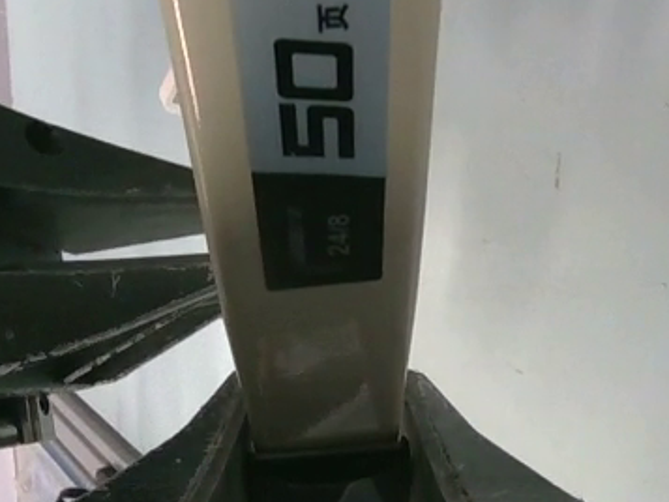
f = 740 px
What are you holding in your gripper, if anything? I'm holding a beige stapler with a grey and black label.
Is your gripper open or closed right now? Closed around an object
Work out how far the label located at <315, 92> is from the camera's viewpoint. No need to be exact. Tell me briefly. About 0.08 metres from the camera.
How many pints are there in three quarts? There are six pints in three quarts.
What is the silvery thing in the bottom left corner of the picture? A metal bar or rail
